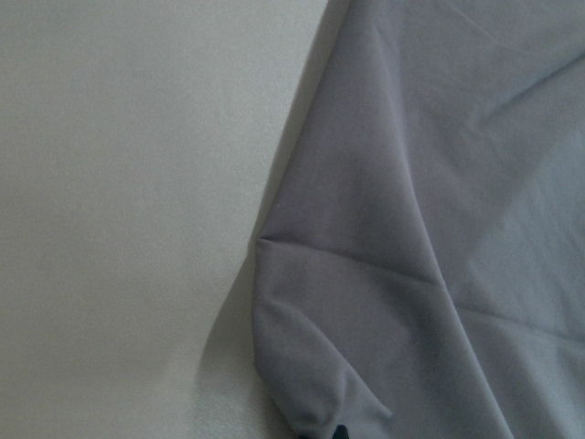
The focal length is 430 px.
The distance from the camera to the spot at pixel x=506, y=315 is 23.7 cm.
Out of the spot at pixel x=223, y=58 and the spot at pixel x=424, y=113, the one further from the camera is the spot at pixel x=424, y=113.
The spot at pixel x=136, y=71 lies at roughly 17.0 cm from the camera.
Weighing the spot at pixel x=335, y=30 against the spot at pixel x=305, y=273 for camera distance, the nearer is the spot at pixel x=305, y=273.
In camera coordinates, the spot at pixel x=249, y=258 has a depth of 18.0 cm.
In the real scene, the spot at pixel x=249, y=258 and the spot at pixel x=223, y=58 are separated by 8.8 cm, point to point.
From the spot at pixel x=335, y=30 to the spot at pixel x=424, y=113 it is 6.5 cm.
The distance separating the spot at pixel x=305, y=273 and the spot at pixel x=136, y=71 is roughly 10.8 cm.
